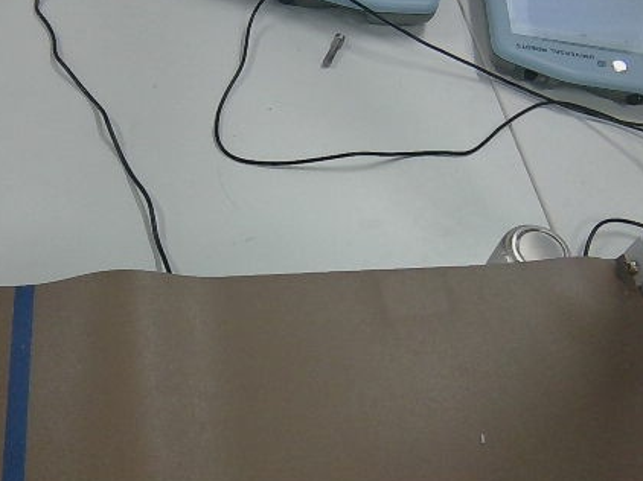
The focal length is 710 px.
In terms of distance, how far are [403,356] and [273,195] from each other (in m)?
0.234

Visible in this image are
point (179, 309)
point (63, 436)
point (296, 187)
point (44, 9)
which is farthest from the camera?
point (44, 9)

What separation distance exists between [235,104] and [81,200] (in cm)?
16.8

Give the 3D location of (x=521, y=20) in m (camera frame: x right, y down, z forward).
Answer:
(0.203, -0.223, 0.733)

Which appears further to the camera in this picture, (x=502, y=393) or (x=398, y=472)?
(x=502, y=393)

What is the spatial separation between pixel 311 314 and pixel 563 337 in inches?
6.01

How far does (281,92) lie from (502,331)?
0.340 meters

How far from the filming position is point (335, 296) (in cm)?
41.4

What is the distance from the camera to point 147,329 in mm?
378

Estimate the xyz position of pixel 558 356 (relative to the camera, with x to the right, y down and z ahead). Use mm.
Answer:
(139, 69, 416)

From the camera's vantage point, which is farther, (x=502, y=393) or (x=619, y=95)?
(x=619, y=95)

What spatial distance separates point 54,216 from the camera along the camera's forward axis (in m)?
0.540

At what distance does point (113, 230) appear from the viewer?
54.2 centimetres

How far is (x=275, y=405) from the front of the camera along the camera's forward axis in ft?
1.209

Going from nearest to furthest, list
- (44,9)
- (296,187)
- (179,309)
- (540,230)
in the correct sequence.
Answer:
(179,309) < (540,230) < (296,187) < (44,9)

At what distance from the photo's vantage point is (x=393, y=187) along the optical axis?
617 mm

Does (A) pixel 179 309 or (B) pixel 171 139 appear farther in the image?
(B) pixel 171 139

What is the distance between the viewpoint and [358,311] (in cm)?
41.1

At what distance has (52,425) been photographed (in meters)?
0.342

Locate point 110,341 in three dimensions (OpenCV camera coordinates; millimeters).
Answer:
(-112, 54, 371)

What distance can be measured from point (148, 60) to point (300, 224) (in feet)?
0.731

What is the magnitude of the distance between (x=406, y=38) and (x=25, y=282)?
446 mm

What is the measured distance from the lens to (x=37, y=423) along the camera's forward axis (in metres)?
0.340
